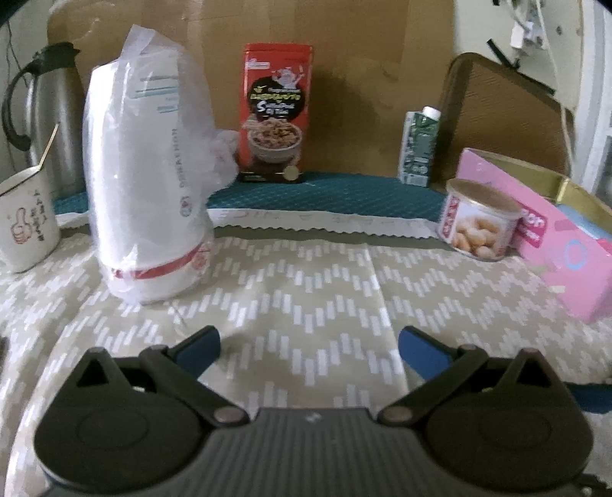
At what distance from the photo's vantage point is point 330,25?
0.33 m

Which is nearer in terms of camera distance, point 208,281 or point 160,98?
point 160,98

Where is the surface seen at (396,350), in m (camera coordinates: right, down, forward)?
(0.049, 0.052, 0.156)

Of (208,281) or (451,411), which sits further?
(208,281)

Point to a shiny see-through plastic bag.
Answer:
[149,168]

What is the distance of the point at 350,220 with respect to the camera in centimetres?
28.4

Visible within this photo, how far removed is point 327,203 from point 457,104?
336 mm

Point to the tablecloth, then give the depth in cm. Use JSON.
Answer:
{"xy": [314, 306], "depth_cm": 18.2}

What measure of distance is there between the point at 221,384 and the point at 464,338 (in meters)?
0.15

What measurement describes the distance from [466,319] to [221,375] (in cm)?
16.3

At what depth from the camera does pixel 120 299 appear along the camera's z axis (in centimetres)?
16.7

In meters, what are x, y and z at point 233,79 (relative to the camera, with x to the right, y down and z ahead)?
(-0.129, -0.295, 0.380)

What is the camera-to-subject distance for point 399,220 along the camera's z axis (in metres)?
0.29

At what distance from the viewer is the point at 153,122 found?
12.5 centimetres

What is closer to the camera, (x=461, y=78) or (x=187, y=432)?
(x=187, y=432)

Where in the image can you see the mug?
(27, 221)

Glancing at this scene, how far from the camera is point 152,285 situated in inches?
6.38

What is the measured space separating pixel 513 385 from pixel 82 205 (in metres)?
0.45

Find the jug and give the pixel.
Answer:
(57, 114)

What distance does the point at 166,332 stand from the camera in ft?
0.50

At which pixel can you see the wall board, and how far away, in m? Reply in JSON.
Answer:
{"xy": [306, 30], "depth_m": 0.337}

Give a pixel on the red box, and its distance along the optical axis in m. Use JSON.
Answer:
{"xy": [275, 114], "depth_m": 0.321}

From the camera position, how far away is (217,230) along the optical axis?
0.818ft
